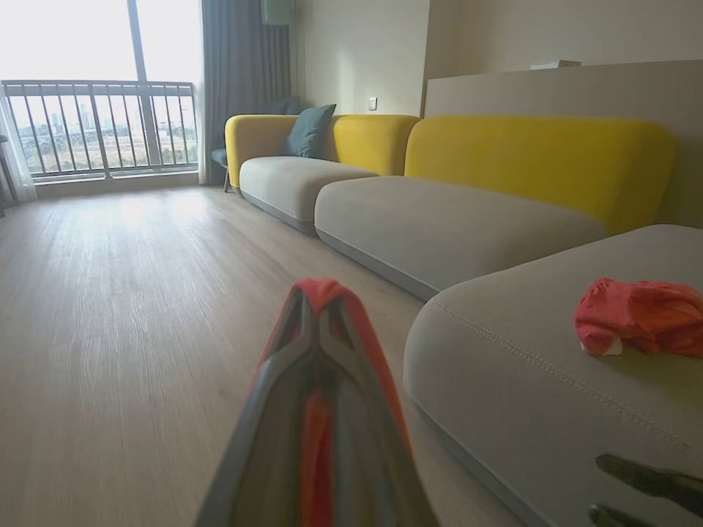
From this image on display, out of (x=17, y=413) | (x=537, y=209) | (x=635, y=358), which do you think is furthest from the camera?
(x=537, y=209)

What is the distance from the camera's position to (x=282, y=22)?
2.898 m

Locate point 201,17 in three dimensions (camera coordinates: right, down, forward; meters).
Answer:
(-1.223, -2.010, 2.726)

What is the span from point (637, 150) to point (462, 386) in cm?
103.1

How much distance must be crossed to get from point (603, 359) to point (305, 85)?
10.610 feet

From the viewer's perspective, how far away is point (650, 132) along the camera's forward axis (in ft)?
3.750

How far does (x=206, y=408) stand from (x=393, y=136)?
1.656 meters

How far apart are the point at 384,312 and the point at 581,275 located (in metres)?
0.674

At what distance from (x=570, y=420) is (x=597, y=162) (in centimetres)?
103.4

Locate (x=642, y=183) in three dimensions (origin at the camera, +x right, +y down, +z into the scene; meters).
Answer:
(0.945, -0.262, 1.191)

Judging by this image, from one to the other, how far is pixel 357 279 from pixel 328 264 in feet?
0.603

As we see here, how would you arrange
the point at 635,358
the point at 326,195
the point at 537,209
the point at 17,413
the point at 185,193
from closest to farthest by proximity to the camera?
the point at 635,358, the point at 17,413, the point at 537,209, the point at 326,195, the point at 185,193

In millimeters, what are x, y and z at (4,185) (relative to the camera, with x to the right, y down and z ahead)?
(-2400, -538, 2215)

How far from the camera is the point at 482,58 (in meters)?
1.992

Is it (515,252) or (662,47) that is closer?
(515,252)

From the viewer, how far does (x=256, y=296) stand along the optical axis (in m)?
1.336

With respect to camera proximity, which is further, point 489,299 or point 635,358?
point 489,299

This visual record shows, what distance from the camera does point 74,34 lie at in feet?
8.422

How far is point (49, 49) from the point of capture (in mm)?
2508

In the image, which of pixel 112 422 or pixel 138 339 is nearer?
pixel 112 422

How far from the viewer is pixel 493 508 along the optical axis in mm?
667

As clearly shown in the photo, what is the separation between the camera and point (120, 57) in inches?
109.41

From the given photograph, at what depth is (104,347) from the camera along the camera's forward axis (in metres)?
1.020
